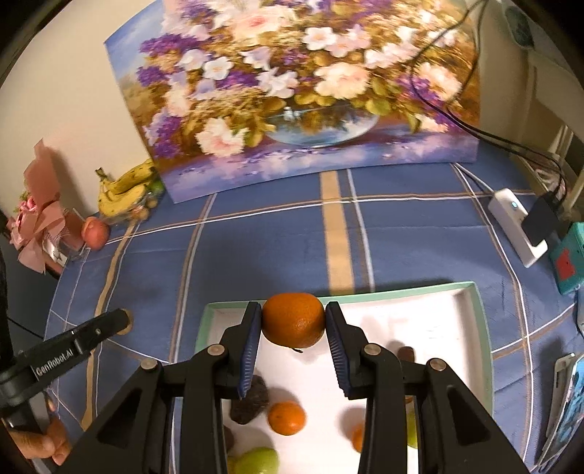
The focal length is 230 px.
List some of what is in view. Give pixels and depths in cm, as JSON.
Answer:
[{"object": "dimpled orange", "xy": [293, 320], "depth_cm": 11.2}]

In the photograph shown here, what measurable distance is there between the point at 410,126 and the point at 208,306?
0.373 meters

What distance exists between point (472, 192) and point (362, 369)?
0.346 meters

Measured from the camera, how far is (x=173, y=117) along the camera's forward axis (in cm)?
28.0

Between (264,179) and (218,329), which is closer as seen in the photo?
(218,329)

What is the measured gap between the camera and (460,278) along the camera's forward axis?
20.0 cm

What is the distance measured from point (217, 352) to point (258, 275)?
0.638 feet

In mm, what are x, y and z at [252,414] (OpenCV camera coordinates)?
(-36, 155, 168)

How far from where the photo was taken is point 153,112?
0.882ft

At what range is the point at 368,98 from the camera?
0.249 meters

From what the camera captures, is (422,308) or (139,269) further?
(139,269)

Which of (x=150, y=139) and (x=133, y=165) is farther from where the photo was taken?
(x=133, y=165)

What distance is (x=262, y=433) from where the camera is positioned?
6.61 inches

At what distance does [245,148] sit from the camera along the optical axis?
32.3cm

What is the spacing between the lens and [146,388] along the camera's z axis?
50 mm

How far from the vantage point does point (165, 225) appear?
0.376 meters

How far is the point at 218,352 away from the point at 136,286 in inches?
13.35

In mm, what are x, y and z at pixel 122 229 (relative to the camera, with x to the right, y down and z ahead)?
(-408, -50, 428)
